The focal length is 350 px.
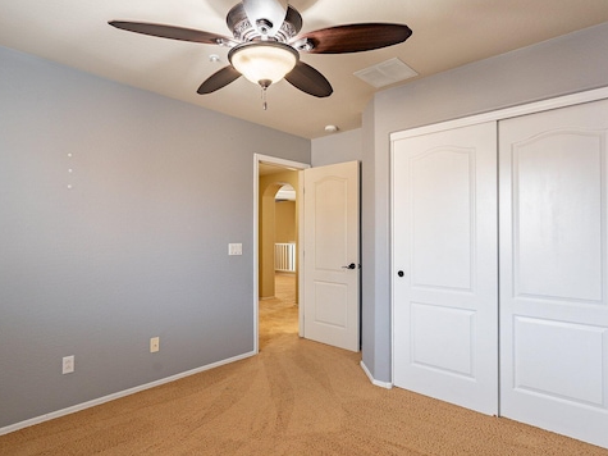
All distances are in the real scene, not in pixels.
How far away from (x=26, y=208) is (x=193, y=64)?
1505 mm

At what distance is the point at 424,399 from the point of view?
274 centimetres

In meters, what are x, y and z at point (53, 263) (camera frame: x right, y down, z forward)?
(-1.76, 0.25, 2.37)

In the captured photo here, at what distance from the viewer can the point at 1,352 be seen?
2.15 meters

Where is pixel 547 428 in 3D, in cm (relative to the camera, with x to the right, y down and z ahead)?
(157, 130, 230)

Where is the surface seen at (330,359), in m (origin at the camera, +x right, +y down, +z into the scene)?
(0.27, 1.36, 3.59)

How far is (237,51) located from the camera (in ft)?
4.92

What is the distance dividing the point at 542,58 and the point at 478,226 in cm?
115

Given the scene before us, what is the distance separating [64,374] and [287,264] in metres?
8.20

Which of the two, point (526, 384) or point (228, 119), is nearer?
point (526, 384)

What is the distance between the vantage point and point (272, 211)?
6902 mm

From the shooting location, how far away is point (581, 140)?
2196 mm

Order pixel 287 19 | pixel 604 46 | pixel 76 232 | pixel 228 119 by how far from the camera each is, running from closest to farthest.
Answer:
pixel 287 19 → pixel 604 46 → pixel 76 232 → pixel 228 119

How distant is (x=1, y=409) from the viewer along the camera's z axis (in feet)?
7.05

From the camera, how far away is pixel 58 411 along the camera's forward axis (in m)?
2.37

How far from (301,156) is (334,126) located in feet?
2.00

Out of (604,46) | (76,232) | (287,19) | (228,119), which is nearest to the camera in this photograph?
(287,19)

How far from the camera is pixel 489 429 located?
2.31 meters

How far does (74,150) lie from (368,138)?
2.41 meters

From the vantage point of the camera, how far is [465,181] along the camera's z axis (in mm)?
2636

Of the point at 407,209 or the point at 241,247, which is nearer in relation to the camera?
the point at 407,209

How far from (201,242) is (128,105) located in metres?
1.32

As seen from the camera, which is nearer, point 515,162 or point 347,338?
point 515,162
